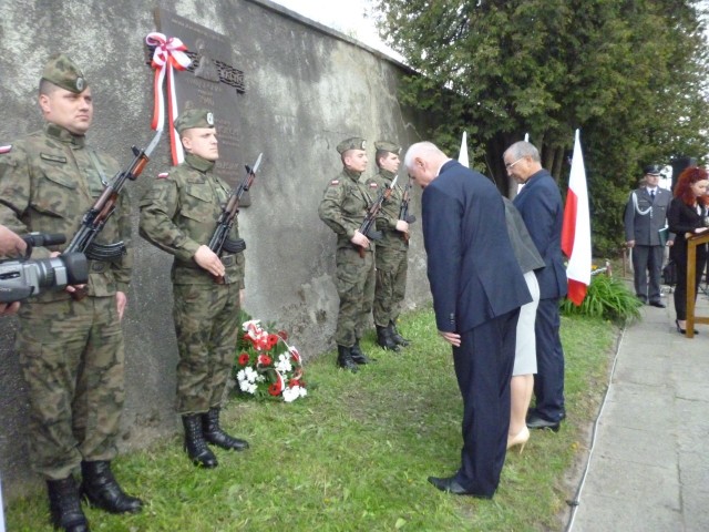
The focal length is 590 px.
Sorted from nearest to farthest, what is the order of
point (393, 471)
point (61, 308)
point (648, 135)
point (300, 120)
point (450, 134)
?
point (61, 308) < point (393, 471) < point (300, 120) < point (450, 134) < point (648, 135)

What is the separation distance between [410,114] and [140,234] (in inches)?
203

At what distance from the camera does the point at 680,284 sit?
273 inches

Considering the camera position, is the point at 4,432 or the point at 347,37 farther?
the point at 347,37

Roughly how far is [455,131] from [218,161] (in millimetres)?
4419

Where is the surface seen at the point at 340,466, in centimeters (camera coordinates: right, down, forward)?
(-8, 113, 335)

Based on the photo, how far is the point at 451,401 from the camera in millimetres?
4492

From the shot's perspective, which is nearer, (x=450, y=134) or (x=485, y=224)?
(x=485, y=224)

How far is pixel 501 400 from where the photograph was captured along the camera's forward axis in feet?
9.83

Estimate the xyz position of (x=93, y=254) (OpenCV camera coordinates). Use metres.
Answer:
(-1.17, -0.05, 2.65)

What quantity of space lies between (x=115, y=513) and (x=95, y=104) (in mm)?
2172

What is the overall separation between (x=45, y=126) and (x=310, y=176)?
3018mm

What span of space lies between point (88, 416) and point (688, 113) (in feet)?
44.8

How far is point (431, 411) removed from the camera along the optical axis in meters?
4.30

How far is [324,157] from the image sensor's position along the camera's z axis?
226 inches

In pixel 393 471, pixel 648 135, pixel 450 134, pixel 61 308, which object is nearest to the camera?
pixel 61 308

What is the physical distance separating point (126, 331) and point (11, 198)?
48.4 inches

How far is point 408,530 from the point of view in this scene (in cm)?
275

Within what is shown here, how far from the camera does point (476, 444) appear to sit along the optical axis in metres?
2.95

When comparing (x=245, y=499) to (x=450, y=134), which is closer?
(x=245, y=499)

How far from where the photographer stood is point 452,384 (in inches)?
193

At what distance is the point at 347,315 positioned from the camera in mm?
5133

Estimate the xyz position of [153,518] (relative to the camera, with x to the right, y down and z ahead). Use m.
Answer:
(-0.94, 1.17, 2.76)
